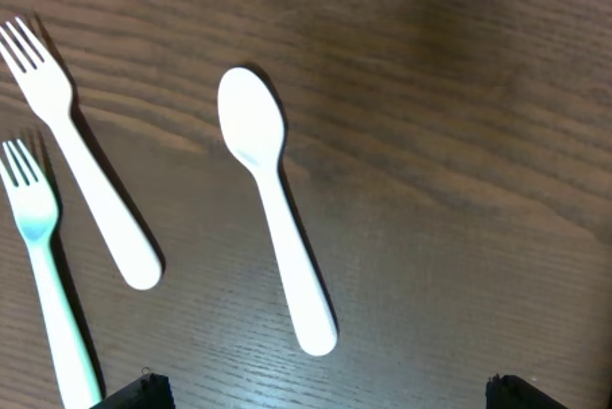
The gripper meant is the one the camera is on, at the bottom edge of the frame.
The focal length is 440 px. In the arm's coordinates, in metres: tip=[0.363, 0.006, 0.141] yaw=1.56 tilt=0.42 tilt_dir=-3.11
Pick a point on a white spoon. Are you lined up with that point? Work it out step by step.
White spoon: pixel (251, 119)
Spot straight below the gripper: (328, 295)
Offset right in the image ≈ -0.043 m
Offset up in the image ≈ 0.096 m
Image right, in the arm's axes = (cos(yaw), sin(yaw)) = (cos(1.56), sin(1.56)) = (0.011, 1.000)
Image up, in the arm's axes = (-sin(yaw), cos(yaw)) = (-1.000, 0.011)
Move = offset right · image right + offset up · image up = -0.043 · (0.011, 1.000) + 0.096 · (-1.000, 0.011) = (-0.096, -0.042) m
Target = tip + move = (0.363, 0.006) + (-0.096, -0.042) = (0.267, -0.036) m
Distance to move = √((-0.096)² + (-0.042)²) = 0.105 m
Lined up (within 0.02 m)? 0.105 ≥ 0.02, so no
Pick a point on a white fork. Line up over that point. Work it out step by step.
White fork: pixel (35, 69)
Spot straight below the gripper: (328, 295)
Offset right in the image ≈ -0.165 m
Offset up in the image ≈ 0.124 m
Image right, in the arm's axes = (cos(yaw), sin(yaw)) = (cos(1.56), sin(1.56)) = (0.011, 1.000)
Image up, in the arm's axes = (-sin(yaw), cos(yaw)) = (-1.000, 0.011)
Move = offset right · image right + offset up · image up = -0.165 · (0.011, 1.000) + 0.124 · (-1.000, 0.011) = (-0.126, -0.164) m
Target = tip + move = (0.363, 0.006) + (-0.126, -0.164) = (0.237, -0.158) m
Distance to move = √((-0.126)² + (-0.164)²) = 0.207 m
Lined up already (within 0.02 m)? 0.207 ≥ 0.02, so no
